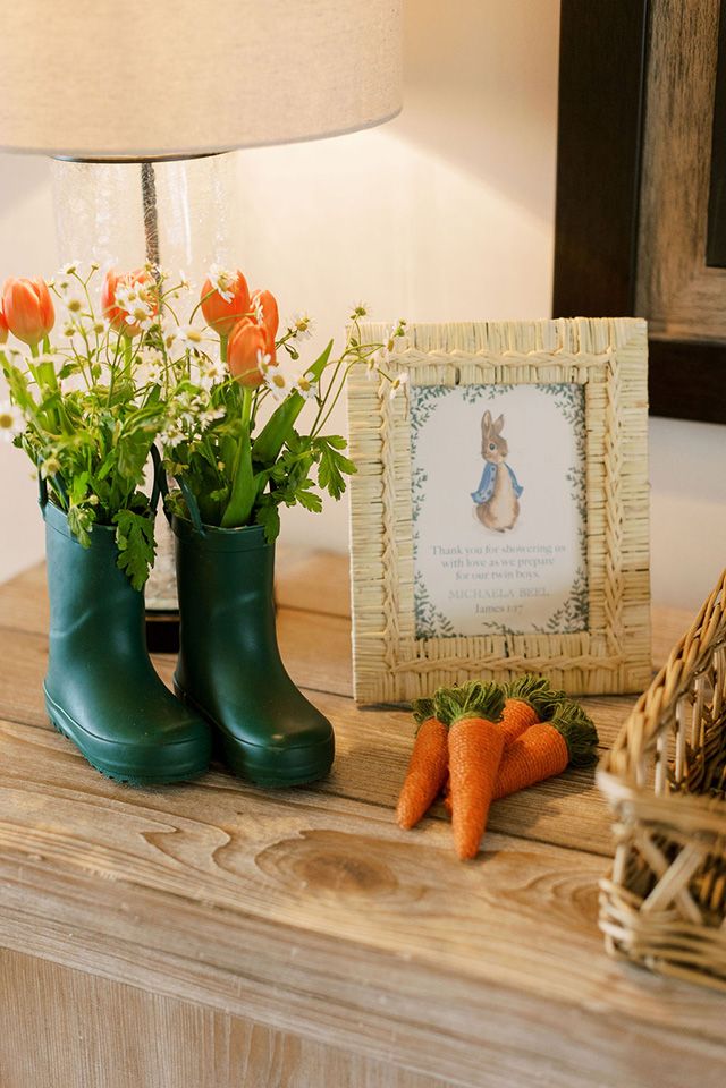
Compute the depth of the orange knitted carrot at (471, 756) in camera coordinates. Round it. Reply in plain English.
Answer: The camera is separated from the orange knitted carrot at (471, 756) by 1.2 meters.
How far back from the lens is the green rubber boot at (111, 666)? Round it. Reply in plain English.
Answer: Looking through the camera, the green rubber boot at (111, 666) is about 1.3 meters away.
Camera-to-spot at pixel (535, 814) range? Round it. Reply in plain English.
Answer: The distance from the camera to the spot at pixel (535, 814) is 1.2 meters.
Find the depth of the clear glass lamp base. Round it. Reply in plain English.
Answer: The distance between the camera and the clear glass lamp base comes out to 1.4 meters.
Give me the range from the camera to the boot sole at (115, 766). Round it. Reply in plain English.
Answer: The distance from the camera to the boot sole at (115, 766) is 1.3 meters.
What distance is the spot at pixel (636, 124) from the camera at? Round it. Reply in plain English.
Answer: The camera is separated from the spot at pixel (636, 124) by 1.4 meters.
Roughly how far is the spot at pixel (636, 124) from the clear glass lamp base at (158, 236) in the actual scene? Round it. Reply in plain English.
Answer: A string stretched from the spot at pixel (636, 124) to the clear glass lamp base at (158, 236) would measure 0.4 meters.
From where this photo was taken, how far away is the pair of green rain boot at (205, 672)? Round it. Reply in plain English.
Answer: The camera is separated from the pair of green rain boot at (205, 672) by 1.3 meters.
